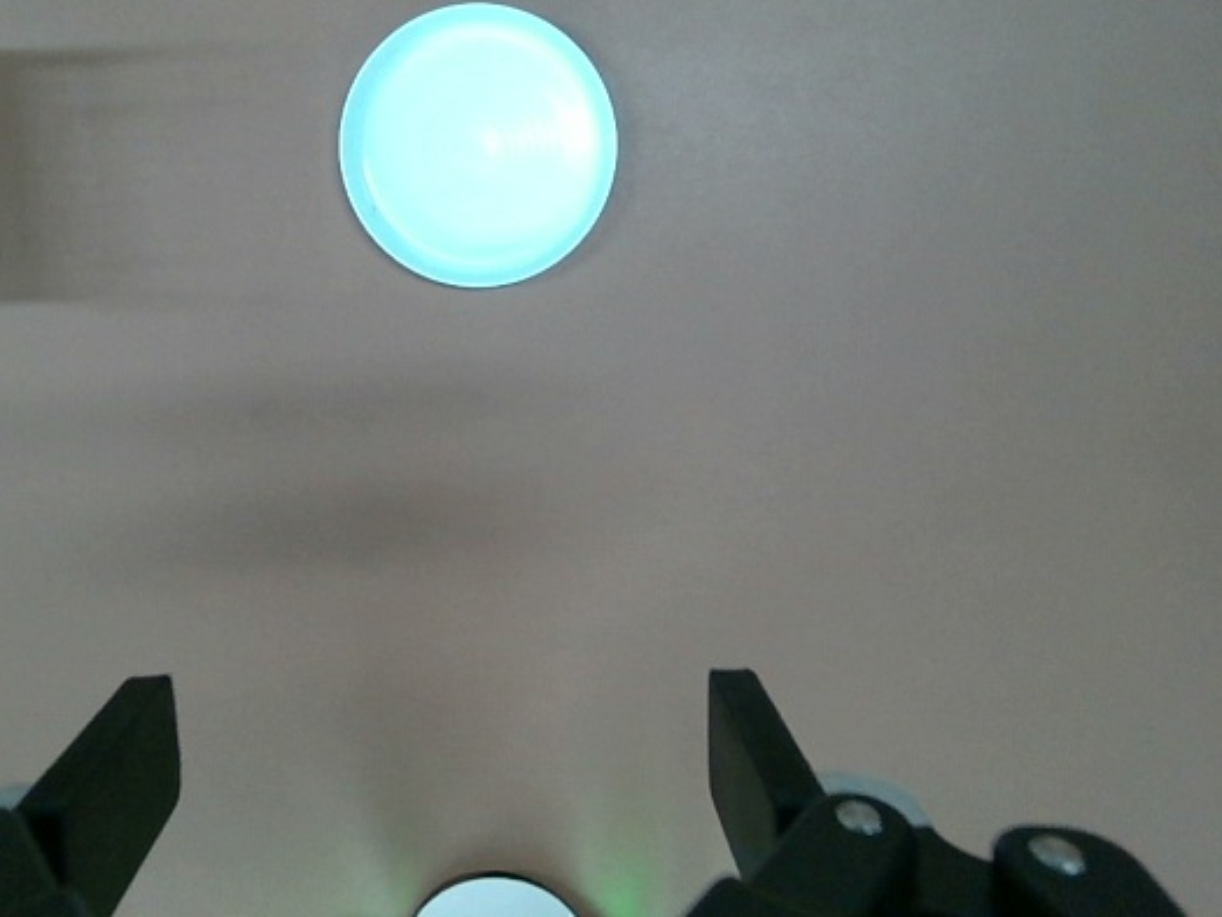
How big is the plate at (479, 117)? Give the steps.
Real size ≈ 18.5 cm
Opposite edges: (379, 244), (575, 48)
Size in pixels = √((575 - 379)² + (244 - 48)²) = 277 px
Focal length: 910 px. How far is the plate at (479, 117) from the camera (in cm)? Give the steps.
Distance from the camera = focal length × real size / size in pixels = 910 × 18.5 / 277 = 60.8 cm
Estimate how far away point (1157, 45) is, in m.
0.59
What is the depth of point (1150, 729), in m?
0.66
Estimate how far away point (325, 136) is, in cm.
61.7
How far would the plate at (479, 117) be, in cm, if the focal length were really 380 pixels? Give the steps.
Distance from the camera = focal length × real size / size in pixels = 380 × 18.5 / 277 = 25.4 cm
